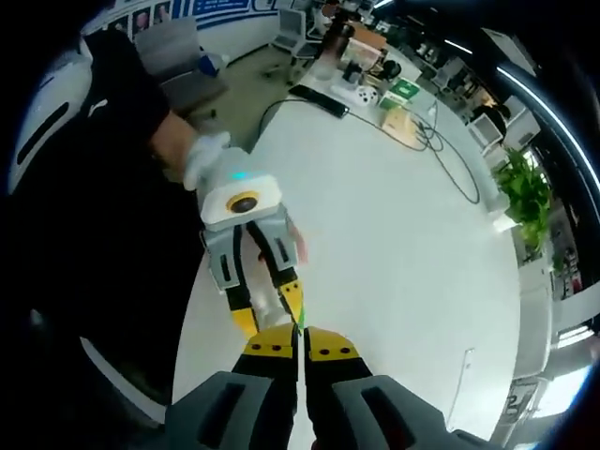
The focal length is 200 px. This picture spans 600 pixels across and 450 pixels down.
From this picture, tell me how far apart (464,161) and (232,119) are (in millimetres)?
1607

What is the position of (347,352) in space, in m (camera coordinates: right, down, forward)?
(0.017, 0.054, 0.077)

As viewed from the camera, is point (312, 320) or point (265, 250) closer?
point (265, 250)

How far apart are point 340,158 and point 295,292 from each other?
0.954 feet

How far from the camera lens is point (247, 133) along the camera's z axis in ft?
4.34

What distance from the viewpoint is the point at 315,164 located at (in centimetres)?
35.0

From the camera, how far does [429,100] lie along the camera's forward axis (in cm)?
90.9

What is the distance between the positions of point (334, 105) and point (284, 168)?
27.1cm

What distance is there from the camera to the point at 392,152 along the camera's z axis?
0.45m

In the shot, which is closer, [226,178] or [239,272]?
[226,178]

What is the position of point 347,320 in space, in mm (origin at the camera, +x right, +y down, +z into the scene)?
(55, 126, 261)

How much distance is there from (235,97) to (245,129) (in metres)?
0.53

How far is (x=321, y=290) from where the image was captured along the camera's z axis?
10.54 inches

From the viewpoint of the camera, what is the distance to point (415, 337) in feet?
0.92

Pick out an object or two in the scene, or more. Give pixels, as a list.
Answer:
- black cable (451, 169)
- green plant (525, 184)

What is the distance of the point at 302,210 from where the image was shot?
306mm

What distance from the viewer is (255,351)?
7.5 centimetres

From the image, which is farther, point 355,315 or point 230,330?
point 355,315
